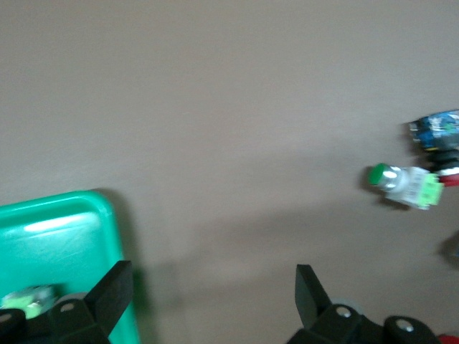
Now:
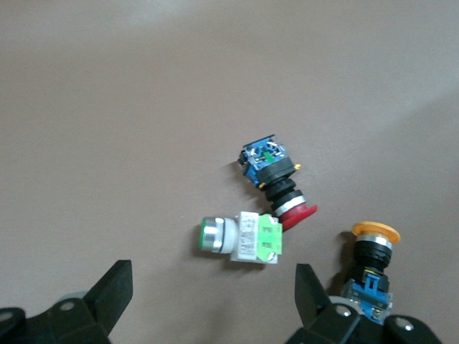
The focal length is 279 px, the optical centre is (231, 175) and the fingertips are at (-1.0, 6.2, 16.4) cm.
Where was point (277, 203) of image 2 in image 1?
[440, 166]
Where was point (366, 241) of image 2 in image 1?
out of view
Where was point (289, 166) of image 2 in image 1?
out of view
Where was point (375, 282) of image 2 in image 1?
out of view
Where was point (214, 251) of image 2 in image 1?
[382, 189]
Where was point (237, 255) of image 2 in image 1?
[401, 197]
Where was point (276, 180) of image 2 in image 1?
[450, 148]
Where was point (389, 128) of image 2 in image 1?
out of view
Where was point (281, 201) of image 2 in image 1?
[446, 166]
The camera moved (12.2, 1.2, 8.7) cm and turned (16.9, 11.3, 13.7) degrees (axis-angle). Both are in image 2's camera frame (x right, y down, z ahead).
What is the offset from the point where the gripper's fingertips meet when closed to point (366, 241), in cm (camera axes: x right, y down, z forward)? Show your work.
Match in image 1: out of view, so can't triangulate
Depth by eye: about 23.0 cm
Right of the camera = (x - centre x) * depth / focal length = (366 - 231) * 23.0 / 279 = 11.1 cm
Down from the camera = (y - centre y) * depth / focal length = (241 - 175) * 23.0 / 279 = 5.4 cm
From the fingertips = (right, down, depth) - fingertips = (11.1, 5.4, 23.0) - (-1.0, 6.2, 16.4) = (12.1, -0.8, 6.6) cm
Between the fingers? no
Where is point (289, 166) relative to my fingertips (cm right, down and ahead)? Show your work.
Match in image 1: out of view, so can't triangulate
Depth by eye: about 23.8 cm
Right of the camera = (x - centre x) * depth / focal length = (289 - 231) * 23.8 / 279 = 4.9 cm
Down from the camera = (y - centre y) * depth / focal length = (166 - 175) * 23.8 / 279 = -0.8 cm
From the fingertips = (right, down, depth) - fingertips = (4.9, -0.8, 23.8) - (-1.0, 6.2, 16.4) = (5.9, -7.0, 7.4) cm
Between the fingers? no
